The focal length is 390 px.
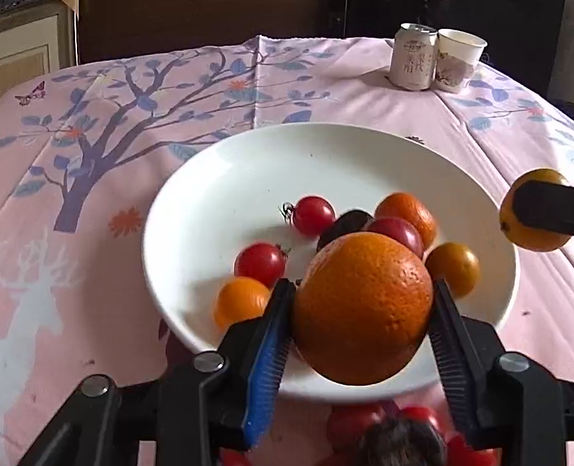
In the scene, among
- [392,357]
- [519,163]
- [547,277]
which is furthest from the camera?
[519,163]

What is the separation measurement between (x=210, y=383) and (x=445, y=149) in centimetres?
38.6

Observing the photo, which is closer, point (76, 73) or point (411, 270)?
point (411, 270)

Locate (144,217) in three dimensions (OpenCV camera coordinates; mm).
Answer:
(-119, -10, 307)

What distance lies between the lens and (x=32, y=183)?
13.39 inches

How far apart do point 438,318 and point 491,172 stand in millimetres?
320

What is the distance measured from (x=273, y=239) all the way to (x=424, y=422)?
0.563 feet

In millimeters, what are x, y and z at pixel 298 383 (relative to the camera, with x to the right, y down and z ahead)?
(3, 73, 179)

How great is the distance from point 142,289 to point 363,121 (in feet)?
1.02

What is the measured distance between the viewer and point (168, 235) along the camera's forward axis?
0.26m

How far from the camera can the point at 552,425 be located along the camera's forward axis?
0.173 feet

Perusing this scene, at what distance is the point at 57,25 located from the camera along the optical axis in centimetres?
90.9

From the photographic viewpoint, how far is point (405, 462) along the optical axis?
0.14m

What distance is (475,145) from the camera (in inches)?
15.72

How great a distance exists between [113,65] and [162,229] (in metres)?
0.46

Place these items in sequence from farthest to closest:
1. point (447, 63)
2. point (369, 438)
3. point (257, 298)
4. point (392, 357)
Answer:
point (447, 63) → point (257, 298) → point (369, 438) → point (392, 357)

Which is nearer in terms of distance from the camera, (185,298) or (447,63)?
(185,298)

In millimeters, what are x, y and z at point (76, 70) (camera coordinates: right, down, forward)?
(-379, -262, 559)

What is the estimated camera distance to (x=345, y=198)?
32.0 centimetres

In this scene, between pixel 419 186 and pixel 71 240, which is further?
pixel 419 186

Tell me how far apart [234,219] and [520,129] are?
38.0cm

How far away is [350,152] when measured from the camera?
0.35 meters

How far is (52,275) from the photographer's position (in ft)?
0.85
